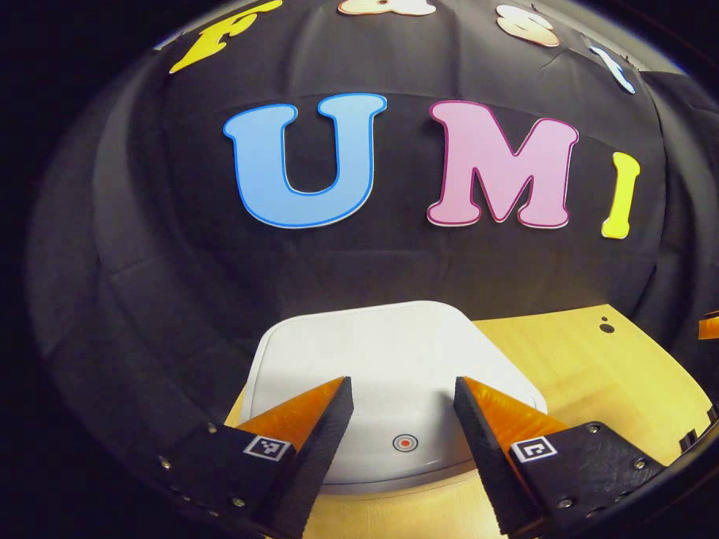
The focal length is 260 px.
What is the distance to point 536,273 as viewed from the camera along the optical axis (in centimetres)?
55.0

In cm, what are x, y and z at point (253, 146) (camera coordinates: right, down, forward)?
(-22.4, -27.6, 42.3)

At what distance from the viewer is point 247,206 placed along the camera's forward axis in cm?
48.7

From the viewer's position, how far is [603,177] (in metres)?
0.386

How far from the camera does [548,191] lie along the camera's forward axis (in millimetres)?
433

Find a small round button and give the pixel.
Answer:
(404, 442)

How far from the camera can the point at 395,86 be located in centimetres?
37.0

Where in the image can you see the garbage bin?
(380,366)

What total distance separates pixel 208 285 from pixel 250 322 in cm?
16.5

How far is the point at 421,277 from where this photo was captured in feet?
1.898

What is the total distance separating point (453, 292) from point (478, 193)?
0.947 feet

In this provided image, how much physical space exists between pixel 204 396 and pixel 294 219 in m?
0.745

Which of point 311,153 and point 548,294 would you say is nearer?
point 311,153

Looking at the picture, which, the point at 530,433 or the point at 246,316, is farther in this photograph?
the point at 246,316

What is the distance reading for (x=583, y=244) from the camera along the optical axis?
19.07 inches

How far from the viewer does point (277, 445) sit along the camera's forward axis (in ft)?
0.228

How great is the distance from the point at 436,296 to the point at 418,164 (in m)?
0.364

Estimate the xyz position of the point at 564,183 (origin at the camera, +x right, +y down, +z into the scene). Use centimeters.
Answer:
(46.3, -23.9, 41.7)
